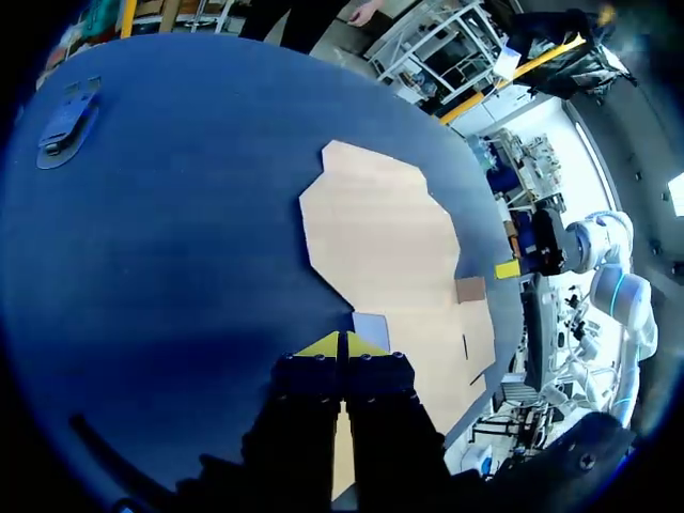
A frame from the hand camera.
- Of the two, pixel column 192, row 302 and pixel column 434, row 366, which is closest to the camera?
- pixel column 192, row 302
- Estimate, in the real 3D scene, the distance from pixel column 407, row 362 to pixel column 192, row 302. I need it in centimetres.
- 13 centimetres
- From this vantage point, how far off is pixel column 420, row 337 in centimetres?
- 23 centimetres
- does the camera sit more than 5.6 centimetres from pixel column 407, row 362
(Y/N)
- Y
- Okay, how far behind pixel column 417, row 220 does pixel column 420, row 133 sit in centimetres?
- 12 centimetres
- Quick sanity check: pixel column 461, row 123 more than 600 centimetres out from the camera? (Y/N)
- N
